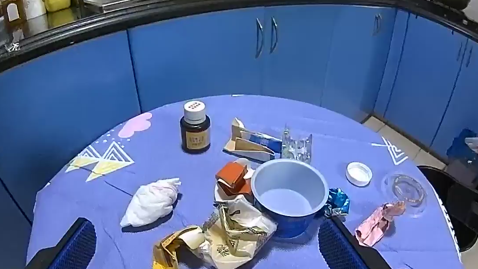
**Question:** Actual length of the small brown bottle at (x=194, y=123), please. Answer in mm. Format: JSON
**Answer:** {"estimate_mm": 77}

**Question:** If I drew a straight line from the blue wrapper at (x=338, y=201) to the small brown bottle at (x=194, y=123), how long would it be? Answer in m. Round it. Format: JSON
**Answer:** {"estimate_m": 0.22}

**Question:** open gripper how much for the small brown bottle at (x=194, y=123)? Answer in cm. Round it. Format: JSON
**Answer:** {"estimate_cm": 4}

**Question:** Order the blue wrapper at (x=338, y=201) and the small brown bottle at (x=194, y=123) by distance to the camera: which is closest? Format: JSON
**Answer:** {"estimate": "blue wrapper"}

